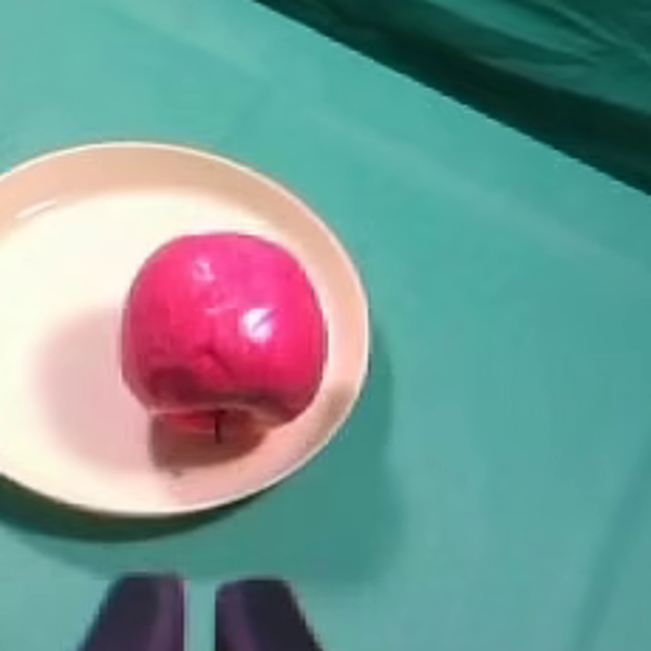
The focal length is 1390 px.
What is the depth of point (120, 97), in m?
0.650
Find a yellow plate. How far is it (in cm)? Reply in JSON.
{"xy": [9, 295], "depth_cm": 56.6}
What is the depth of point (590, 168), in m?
0.661
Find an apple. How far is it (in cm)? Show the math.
Position in the image: (222, 335)
Edges: (123, 338), (326, 338)
Apparent size = 326 - 123 = 203 px
Actual size ≈ 7.3 cm
Distance = focal length × actual size / apparent size = 1390 × 7.3 / 203 = 50.0 cm
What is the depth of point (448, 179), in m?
0.639
